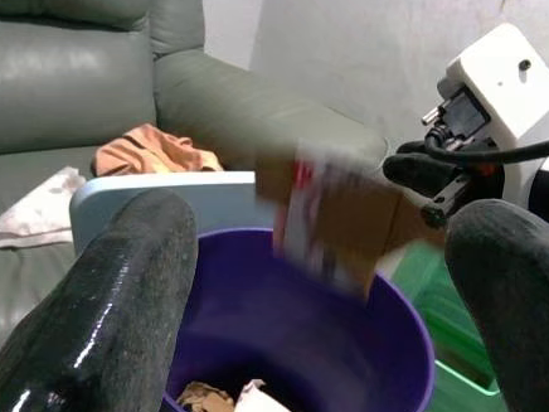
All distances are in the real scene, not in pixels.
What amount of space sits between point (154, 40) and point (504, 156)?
1.079 m

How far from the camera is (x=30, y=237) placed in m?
0.767

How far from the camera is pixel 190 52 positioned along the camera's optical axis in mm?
1212

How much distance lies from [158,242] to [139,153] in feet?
3.004

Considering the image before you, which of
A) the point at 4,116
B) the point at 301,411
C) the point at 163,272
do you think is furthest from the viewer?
the point at 4,116

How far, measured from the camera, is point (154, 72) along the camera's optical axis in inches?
45.84

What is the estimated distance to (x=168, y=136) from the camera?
1030 millimetres

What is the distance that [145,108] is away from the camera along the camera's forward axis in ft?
3.674

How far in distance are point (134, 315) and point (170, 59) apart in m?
1.187

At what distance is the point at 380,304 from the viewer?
0.564m

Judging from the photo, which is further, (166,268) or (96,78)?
(96,78)

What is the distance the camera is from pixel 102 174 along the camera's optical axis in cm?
91.6

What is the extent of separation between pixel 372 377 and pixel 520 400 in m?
0.529

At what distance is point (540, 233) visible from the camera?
0.080 metres

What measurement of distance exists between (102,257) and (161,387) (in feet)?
0.087

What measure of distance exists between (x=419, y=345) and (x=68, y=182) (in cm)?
65.4

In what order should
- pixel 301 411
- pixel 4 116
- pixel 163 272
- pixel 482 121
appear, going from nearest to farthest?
pixel 163 272, pixel 482 121, pixel 301 411, pixel 4 116

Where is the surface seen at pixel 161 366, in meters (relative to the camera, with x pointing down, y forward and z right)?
(0.026, 0.084, -0.018)

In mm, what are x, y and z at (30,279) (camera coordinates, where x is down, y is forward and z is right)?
(95, 680, -318)

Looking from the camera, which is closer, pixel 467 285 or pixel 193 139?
pixel 467 285

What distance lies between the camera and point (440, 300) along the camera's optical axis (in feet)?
2.962

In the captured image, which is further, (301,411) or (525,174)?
(301,411)

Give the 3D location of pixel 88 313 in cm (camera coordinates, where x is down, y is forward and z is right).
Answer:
(1.3, 6.3, -2.3)
